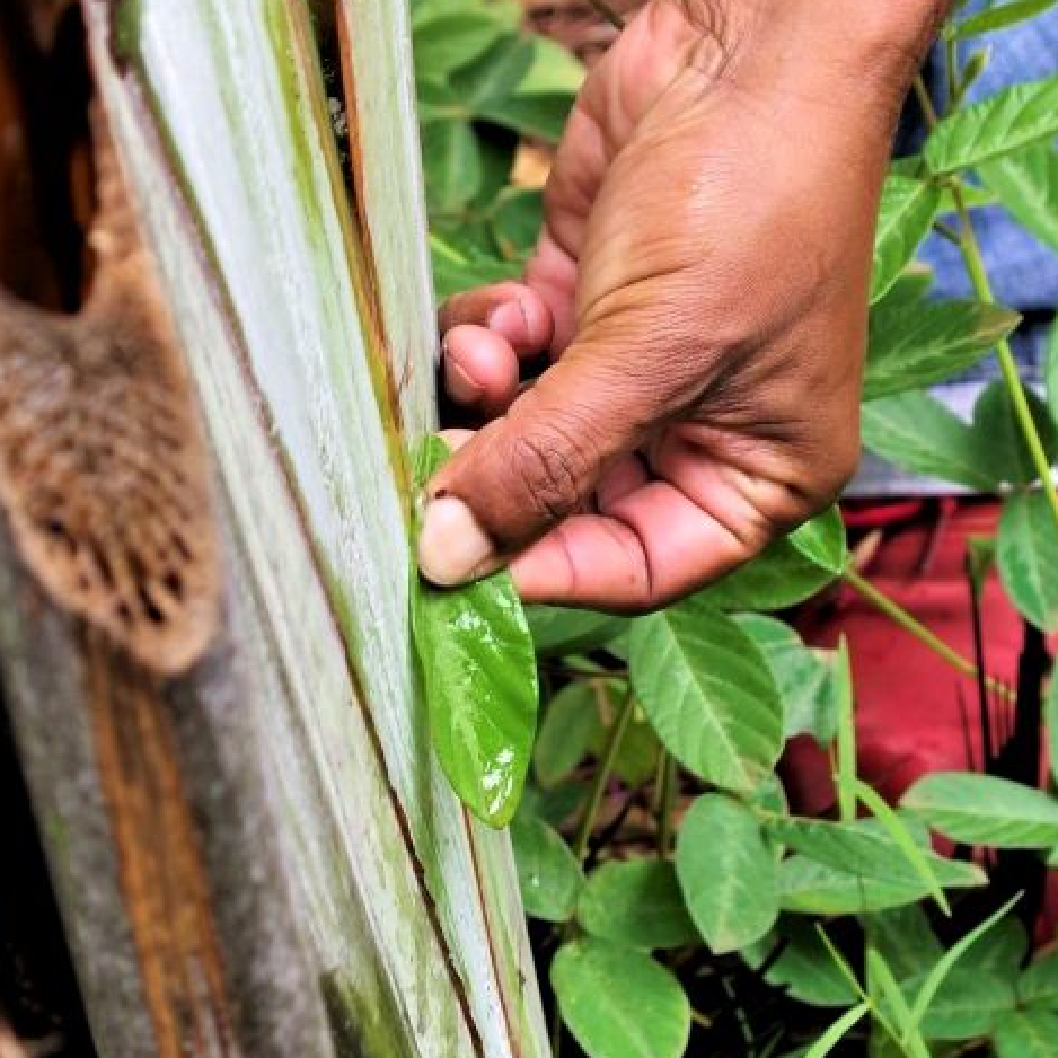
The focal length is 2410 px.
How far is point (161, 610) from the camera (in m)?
0.41
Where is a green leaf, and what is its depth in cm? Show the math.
Location: (477, 682)
Edge pixels: (436, 438), (499, 826)
Size in pixels = sqrt((499 - 436)**2 + (826 - 438)**2) = 393 px
Physical size ~ 9.5 cm
Depth = focal length * physical size / size in pixels = 2410 * 9.5 / 393 = 58.3 cm
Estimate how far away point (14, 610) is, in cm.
40.6
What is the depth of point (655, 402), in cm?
65.1
